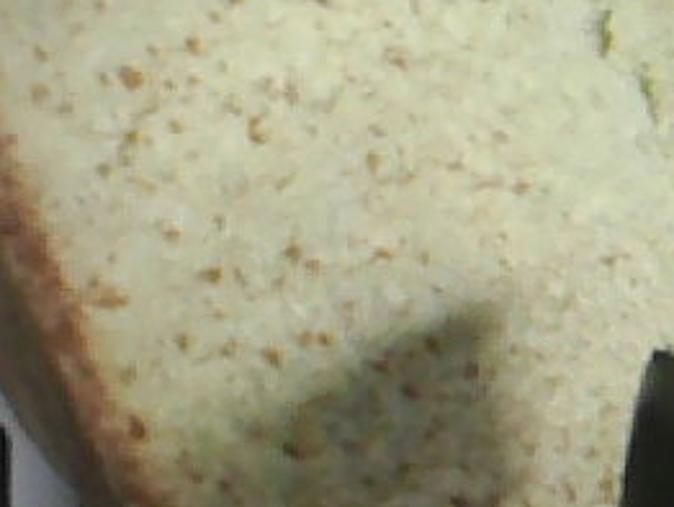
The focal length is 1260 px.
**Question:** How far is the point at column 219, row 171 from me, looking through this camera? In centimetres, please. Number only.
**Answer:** 13.4

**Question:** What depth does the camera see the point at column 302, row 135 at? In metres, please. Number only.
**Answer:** 0.138

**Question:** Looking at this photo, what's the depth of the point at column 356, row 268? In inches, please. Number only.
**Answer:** 5.5

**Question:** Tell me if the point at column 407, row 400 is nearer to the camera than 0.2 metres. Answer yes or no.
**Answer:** Yes

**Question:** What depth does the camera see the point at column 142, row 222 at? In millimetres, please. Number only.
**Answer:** 130

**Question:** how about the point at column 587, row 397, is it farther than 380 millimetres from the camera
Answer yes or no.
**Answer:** No

